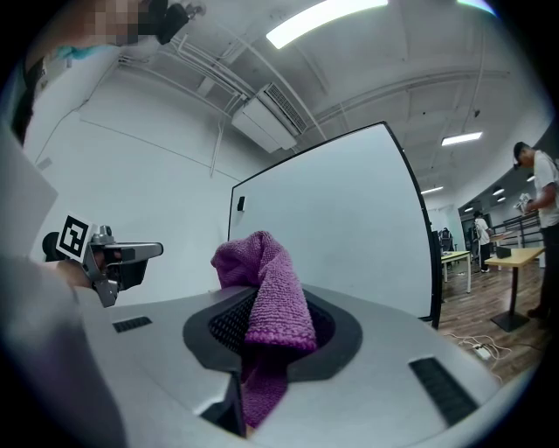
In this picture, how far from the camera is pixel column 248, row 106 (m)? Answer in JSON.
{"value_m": 1.361}
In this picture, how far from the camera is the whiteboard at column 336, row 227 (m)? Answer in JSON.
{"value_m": 0.546}
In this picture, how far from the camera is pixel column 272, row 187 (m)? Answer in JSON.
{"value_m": 0.834}
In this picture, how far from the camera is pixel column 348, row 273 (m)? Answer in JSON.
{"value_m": 0.475}
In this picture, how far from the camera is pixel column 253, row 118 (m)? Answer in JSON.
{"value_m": 1.538}
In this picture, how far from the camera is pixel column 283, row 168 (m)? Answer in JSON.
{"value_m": 0.815}
